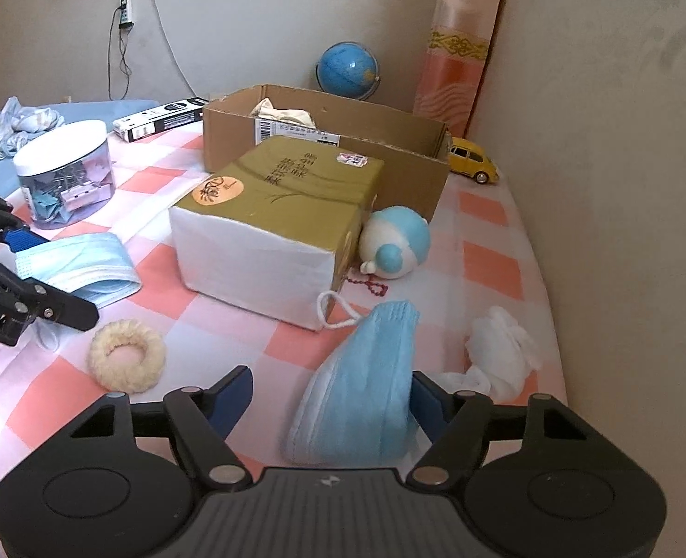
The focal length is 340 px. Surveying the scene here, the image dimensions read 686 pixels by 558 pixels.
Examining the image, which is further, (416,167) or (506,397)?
(416,167)

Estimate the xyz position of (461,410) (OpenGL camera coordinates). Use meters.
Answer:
(0.031, -0.033, -0.080)

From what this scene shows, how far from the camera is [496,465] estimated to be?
0.06 meters

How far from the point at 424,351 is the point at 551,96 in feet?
1.19

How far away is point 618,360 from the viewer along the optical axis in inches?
6.12

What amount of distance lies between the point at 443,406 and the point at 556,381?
0.15m

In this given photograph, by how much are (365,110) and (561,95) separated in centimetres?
23.6

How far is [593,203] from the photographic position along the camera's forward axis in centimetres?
22.3

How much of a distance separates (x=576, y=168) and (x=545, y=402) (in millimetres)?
276

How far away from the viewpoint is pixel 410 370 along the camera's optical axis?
0.411 ft

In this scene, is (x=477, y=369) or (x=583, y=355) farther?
(x=583, y=355)

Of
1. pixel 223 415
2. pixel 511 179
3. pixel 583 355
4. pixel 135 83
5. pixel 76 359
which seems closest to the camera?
pixel 223 415

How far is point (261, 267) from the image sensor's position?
0.17m

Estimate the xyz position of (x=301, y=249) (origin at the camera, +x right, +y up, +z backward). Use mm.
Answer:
(-19, 14, -160)

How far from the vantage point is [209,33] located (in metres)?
1.07

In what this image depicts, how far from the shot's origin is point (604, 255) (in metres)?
0.20

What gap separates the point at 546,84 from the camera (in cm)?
33.8

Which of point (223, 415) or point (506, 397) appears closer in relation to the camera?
point (223, 415)

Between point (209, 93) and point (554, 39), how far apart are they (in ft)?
4.45

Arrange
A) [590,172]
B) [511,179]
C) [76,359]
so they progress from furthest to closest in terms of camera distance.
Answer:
[511,179] → [590,172] → [76,359]

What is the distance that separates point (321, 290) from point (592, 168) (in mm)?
255

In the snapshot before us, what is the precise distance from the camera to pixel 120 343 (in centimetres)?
15.8

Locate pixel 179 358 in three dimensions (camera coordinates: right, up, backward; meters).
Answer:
(-0.086, -0.042, -0.164)
